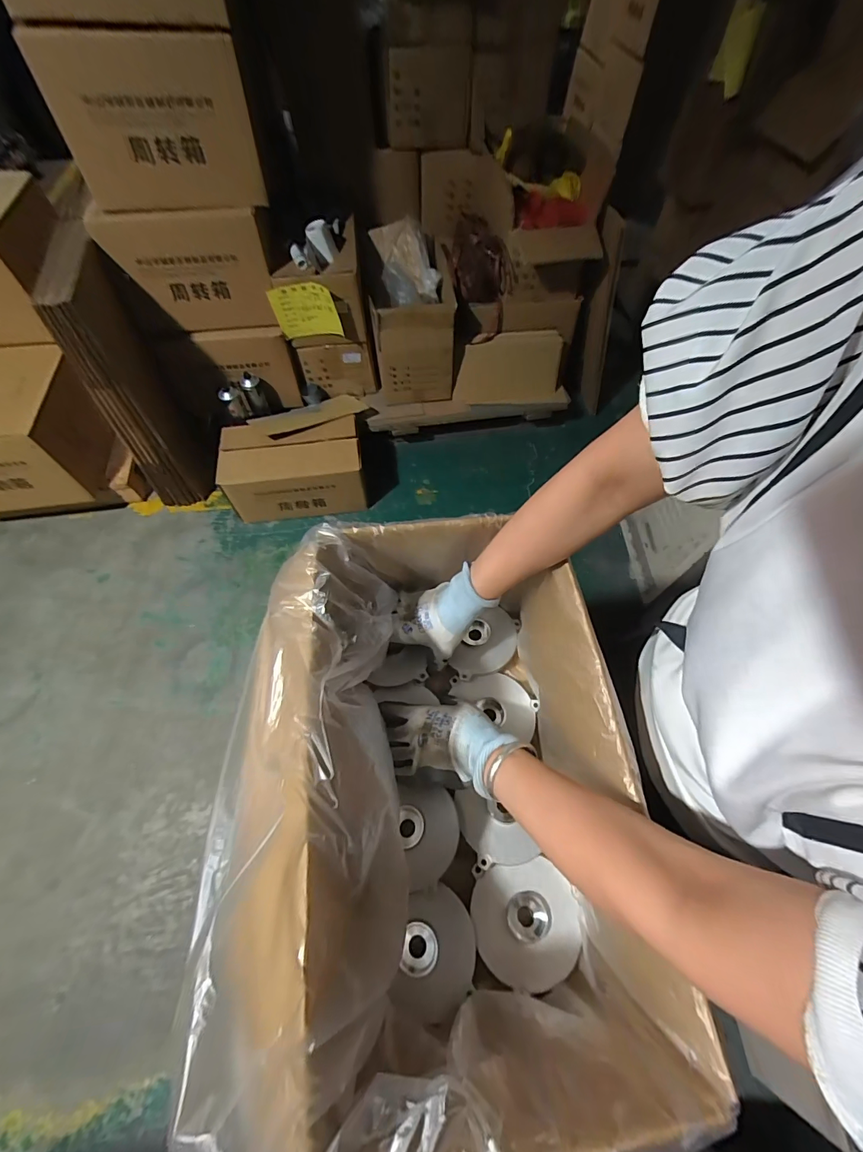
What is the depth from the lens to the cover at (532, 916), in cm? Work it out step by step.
Edges: (539, 855), (539, 994)
Real size across the view ~ 14.1 cm
Size in the image = 994 - 855 = 139 px
Focal length ~ 420 px
Distance from the camera = focal length * real size / size in the image = 420 * 14.1 / 139 = 42.6 cm
